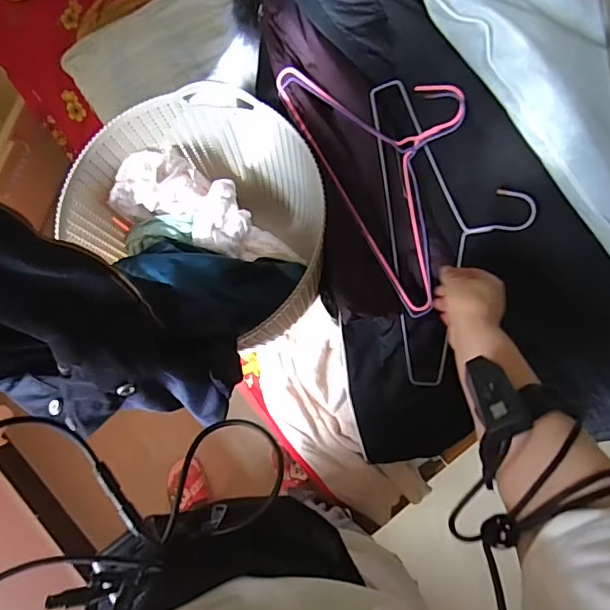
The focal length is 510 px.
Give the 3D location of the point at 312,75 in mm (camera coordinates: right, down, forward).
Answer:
(11, -331, 737)

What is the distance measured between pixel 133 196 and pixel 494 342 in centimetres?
58.8

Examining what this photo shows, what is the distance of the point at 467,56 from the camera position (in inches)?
24.42

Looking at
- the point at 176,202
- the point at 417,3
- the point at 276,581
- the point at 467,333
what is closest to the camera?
the point at 276,581

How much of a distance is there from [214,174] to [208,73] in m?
0.273

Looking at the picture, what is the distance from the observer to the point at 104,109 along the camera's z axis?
1019 millimetres

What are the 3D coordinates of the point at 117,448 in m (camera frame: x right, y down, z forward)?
(-0.535, 0.409, 1.456)

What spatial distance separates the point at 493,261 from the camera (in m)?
0.730

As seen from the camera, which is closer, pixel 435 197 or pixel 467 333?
pixel 467 333

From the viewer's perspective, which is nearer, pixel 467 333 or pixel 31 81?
pixel 467 333

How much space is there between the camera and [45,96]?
3.350ft

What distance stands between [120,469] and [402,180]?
116.8 centimetres

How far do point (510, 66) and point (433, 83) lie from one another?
95mm

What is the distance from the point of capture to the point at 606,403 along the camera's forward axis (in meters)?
0.775

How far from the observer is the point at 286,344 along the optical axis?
934 mm

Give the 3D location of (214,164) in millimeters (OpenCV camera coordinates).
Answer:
(-159, -249, 903)

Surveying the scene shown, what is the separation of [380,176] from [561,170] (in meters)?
0.227

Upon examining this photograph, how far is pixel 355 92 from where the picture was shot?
709 millimetres

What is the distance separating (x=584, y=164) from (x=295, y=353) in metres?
0.539

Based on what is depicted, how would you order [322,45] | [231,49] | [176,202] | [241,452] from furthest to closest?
[241,452], [231,49], [176,202], [322,45]

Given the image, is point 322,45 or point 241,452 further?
point 241,452

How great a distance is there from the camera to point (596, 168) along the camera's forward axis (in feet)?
1.969

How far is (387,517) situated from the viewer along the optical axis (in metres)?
0.933
